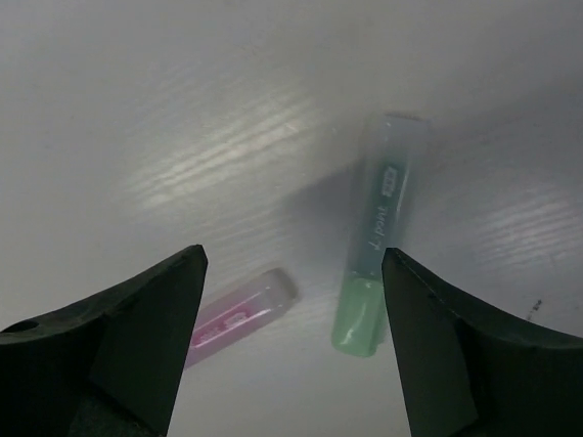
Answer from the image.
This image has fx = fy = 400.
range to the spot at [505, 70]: 161 millimetres
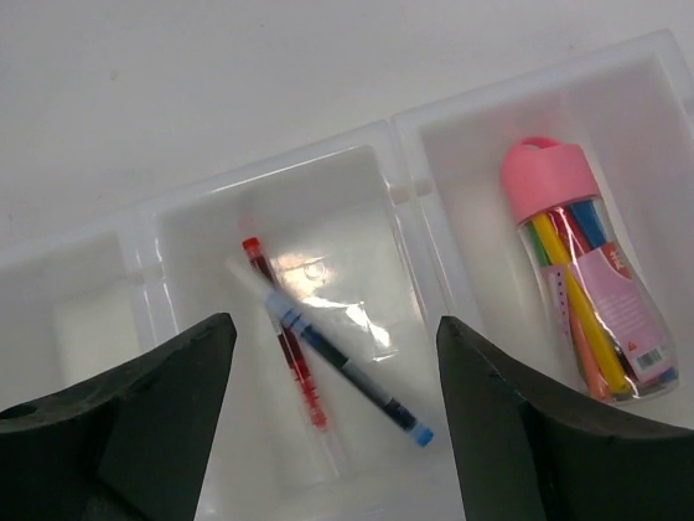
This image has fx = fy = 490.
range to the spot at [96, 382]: 92 millimetres
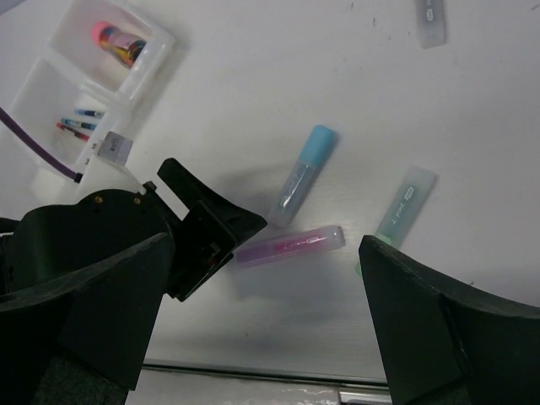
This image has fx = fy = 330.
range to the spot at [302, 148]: 375 millimetres
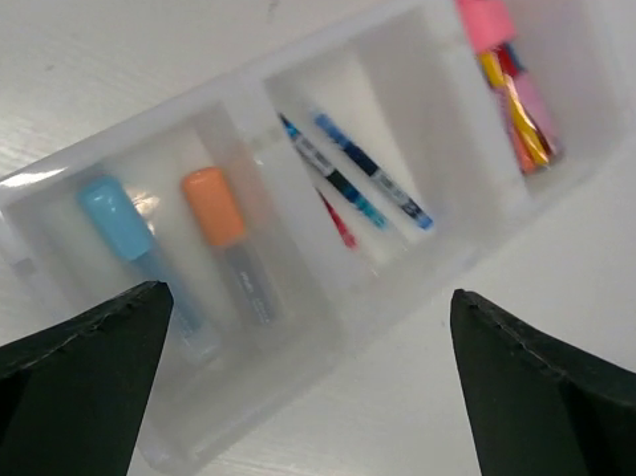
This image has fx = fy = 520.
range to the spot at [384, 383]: 372 millimetres
